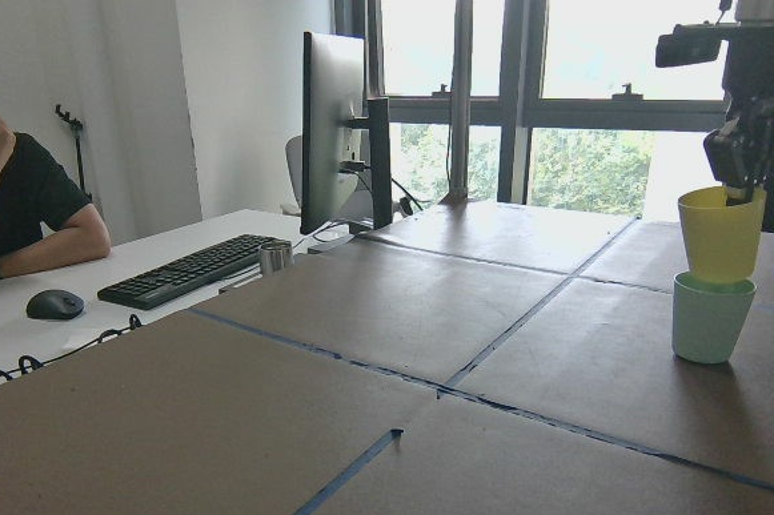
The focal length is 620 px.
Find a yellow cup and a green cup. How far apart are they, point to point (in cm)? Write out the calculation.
Yellow cup: at (722, 233), depth ≈ 58.0 cm
Green cup: at (710, 312), depth ≈ 61.6 cm
Offset across the image ≈ 7.4 cm
Depth offset = 61.6 - 58.0 = 3.6 cm
Distance = sqrt(offset across the image^2 + depth offset^2) = sqrt(7.4^2 + 3.6^2) = 8.2 cm
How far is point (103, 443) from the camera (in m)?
0.551
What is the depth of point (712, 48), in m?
0.537
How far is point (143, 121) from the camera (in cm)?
226.0
